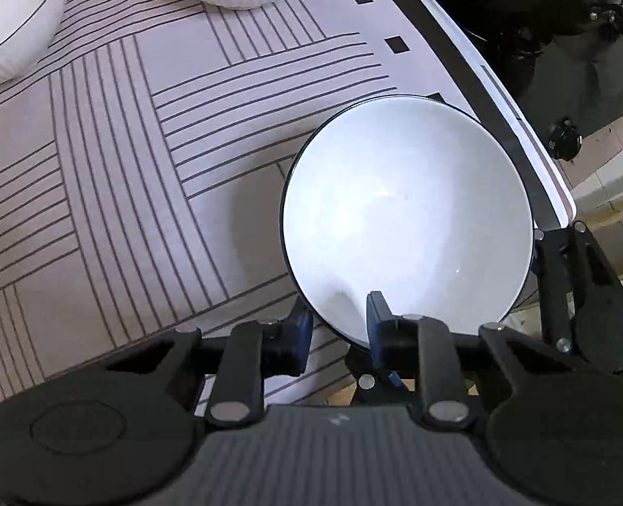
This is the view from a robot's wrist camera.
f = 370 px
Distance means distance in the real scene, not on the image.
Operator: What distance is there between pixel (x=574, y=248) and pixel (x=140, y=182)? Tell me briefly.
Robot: Straight-line distance, pixel (x=574, y=248) to pixel (x=140, y=182): 9.2 inches.
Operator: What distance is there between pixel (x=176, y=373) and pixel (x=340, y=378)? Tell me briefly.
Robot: Straight-line distance, pixel (x=176, y=373) to pixel (x=340, y=378): 4.9 inches.
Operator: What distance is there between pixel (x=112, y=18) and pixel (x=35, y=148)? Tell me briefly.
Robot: Straight-line distance, pixel (x=112, y=18) to pixel (x=35, y=148): 4.4 inches.
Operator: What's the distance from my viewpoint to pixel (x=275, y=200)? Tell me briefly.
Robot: Pixel (x=275, y=200) has a depth from the camera of 7.8 inches.
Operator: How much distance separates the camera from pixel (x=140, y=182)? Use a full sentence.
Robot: Seen from the camera, pixel (x=140, y=182) lies at a depth of 7.4 inches.
